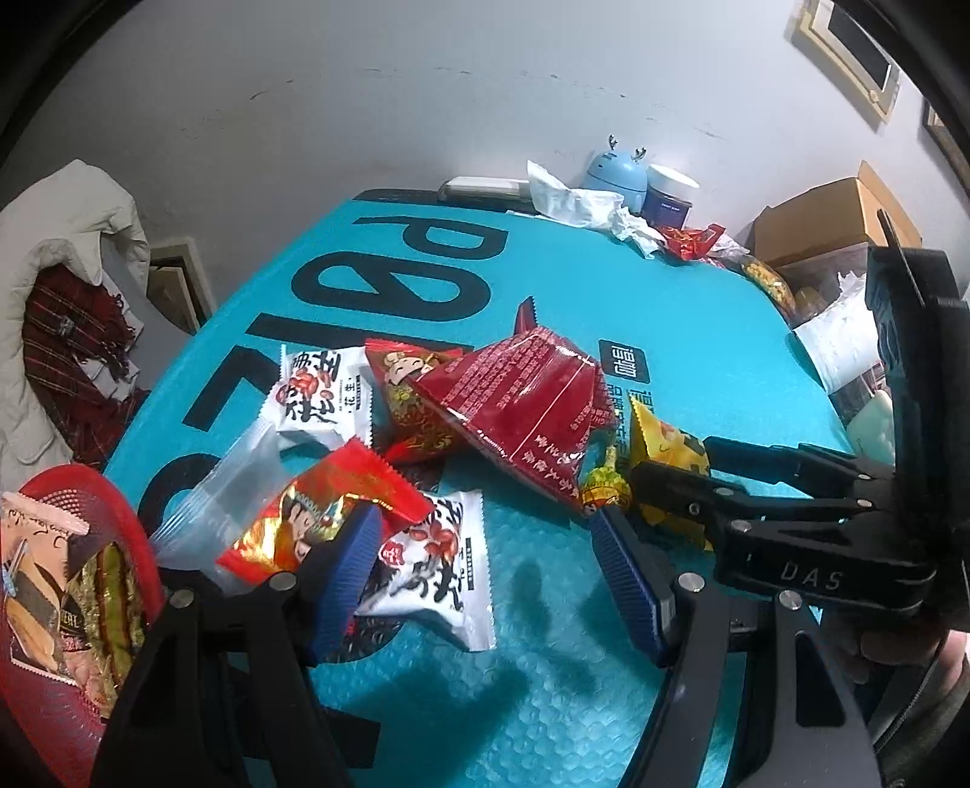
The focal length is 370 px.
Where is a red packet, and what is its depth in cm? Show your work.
Position in the image: (523, 395)
Edge pixels: (488, 455), (568, 342)
Size in pixels = sqrt((568 - 488)^2 + (455 - 342)^2) = 138 px
Physical size: about 6.3 cm
Distance from the camera = focal length * physical size / size in pixels = 370 * 6.3 / 138 = 16.9 cm
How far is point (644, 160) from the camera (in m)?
0.396
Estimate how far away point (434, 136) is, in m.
0.415
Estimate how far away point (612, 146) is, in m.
0.381
